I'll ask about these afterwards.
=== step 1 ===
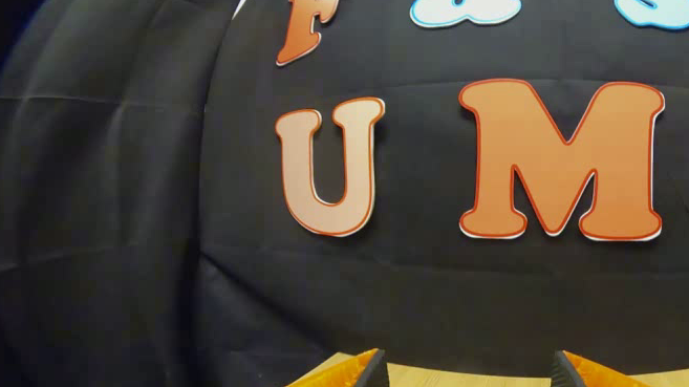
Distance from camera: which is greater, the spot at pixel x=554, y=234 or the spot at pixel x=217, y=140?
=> The spot at pixel x=217, y=140.
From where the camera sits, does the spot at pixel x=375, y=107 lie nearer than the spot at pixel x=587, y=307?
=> Nope.
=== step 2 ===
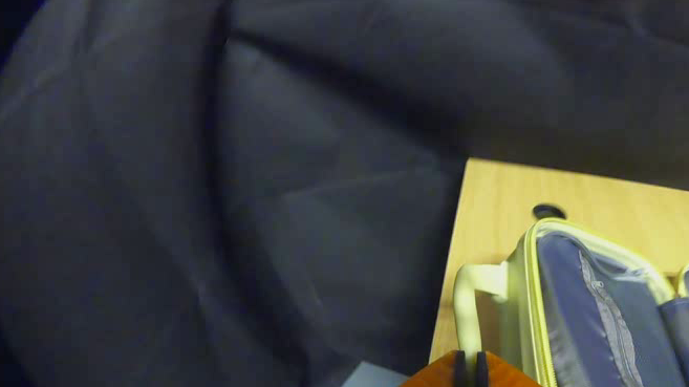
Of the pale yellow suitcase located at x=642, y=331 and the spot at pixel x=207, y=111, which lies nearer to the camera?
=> The pale yellow suitcase located at x=642, y=331.
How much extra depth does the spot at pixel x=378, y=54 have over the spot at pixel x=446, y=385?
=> Approx. 379 millimetres.
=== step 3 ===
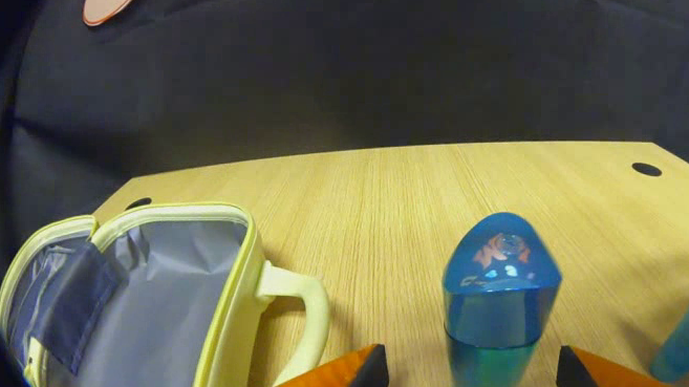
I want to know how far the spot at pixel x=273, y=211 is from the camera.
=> Approx. 420 millimetres.
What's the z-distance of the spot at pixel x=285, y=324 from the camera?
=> Approx. 253 millimetres.
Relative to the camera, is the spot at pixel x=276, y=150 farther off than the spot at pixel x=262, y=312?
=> Yep.
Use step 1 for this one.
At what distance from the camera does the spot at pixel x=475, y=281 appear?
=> Approx. 633 millimetres.
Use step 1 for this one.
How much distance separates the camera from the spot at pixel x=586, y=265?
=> Approx. 497 millimetres.
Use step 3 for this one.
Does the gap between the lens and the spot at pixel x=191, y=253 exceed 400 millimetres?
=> Nope.
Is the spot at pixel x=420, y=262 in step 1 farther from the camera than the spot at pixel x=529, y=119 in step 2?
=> Yep.
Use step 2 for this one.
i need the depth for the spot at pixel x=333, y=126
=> Approx. 591 millimetres.
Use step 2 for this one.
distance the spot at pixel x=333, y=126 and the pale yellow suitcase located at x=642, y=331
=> Approx. 569 millimetres.
